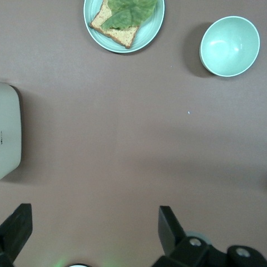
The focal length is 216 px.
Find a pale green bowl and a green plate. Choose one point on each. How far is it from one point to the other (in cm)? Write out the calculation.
Pale green bowl: at (229, 45), depth ≈ 53.7 cm
Green plate: at (151, 30), depth ≈ 54.2 cm
Offset across the image ≈ 19.9 cm
Depth offset = 54.2 - 53.7 = 0.5 cm
Distance = √(offset across the image² + depth offset²) = √(19.9² + 0.5²) = 19.9 cm
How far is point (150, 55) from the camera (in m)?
0.56
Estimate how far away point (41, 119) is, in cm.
61.3
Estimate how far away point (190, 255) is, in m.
0.10
